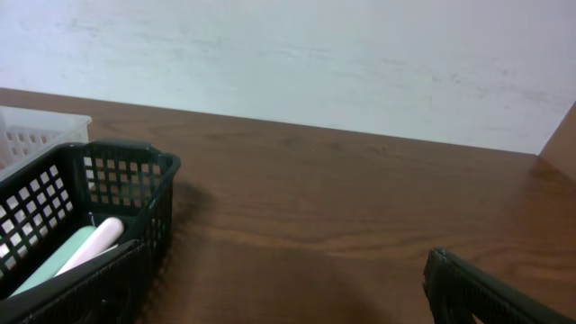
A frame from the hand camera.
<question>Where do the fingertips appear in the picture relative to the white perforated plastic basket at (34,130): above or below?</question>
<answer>The fingertips appear below the white perforated plastic basket at (34,130) in the picture.</answer>
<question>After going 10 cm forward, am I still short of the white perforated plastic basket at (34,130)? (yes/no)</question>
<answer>Yes</answer>
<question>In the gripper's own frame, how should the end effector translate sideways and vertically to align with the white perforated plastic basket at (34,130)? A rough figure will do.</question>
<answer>Shift 30 cm left and 4 cm down.</answer>
